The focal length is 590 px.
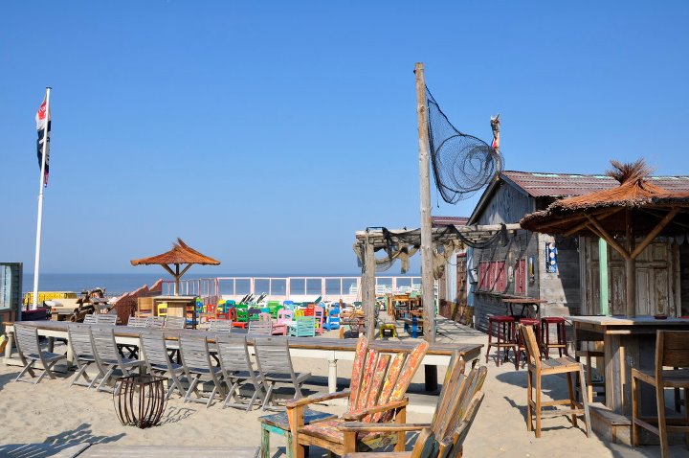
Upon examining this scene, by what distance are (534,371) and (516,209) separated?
8.05 meters

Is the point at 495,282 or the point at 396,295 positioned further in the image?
the point at 396,295

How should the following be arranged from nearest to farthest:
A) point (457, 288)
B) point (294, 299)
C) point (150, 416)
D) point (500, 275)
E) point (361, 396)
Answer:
point (361, 396)
point (150, 416)
point (500, 275)
point (457, 288)
point (294, 299)

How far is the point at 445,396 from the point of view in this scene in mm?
3580

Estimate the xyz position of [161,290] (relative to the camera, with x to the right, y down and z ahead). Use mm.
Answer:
(-7109, 2394, 22859)

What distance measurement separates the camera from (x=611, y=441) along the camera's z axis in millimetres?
5152

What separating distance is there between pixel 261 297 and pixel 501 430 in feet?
57.2

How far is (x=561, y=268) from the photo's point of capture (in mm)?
11305

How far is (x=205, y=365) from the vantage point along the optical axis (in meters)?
6.84

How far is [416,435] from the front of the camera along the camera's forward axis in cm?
573

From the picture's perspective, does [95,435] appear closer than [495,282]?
Yes

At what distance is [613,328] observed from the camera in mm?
5324

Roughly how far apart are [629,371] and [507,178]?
816 cm

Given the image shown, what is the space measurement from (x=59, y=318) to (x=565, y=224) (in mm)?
11720

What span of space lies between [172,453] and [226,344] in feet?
10.4

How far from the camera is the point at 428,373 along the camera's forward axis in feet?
23.7

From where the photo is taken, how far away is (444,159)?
10305 millimetres

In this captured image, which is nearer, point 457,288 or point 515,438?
point 515,438

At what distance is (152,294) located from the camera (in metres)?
20.6

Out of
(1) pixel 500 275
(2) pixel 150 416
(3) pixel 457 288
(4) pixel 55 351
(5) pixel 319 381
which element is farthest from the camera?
(3) pixel 457 288

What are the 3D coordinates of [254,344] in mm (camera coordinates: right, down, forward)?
(-1011, 1289, 6586)

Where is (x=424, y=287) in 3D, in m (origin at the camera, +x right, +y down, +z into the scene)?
(1.24, 0.91, 9.15)

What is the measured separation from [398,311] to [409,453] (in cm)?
1560
